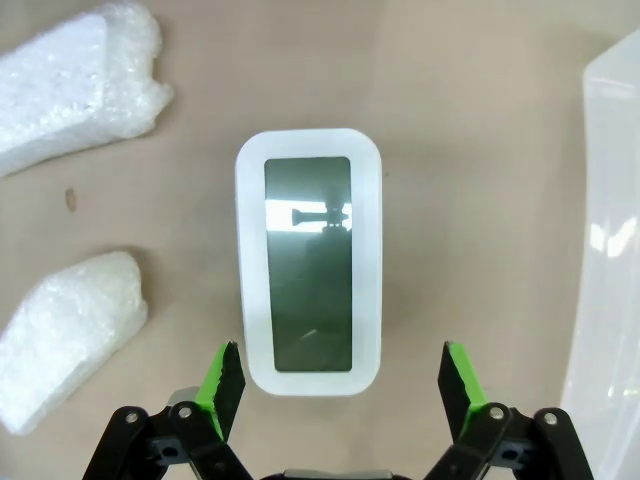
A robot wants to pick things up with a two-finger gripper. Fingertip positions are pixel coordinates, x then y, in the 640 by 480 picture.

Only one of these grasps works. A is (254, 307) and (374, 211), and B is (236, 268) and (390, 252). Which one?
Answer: B

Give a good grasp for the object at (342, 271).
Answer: [[233, 262], [394, 259]]

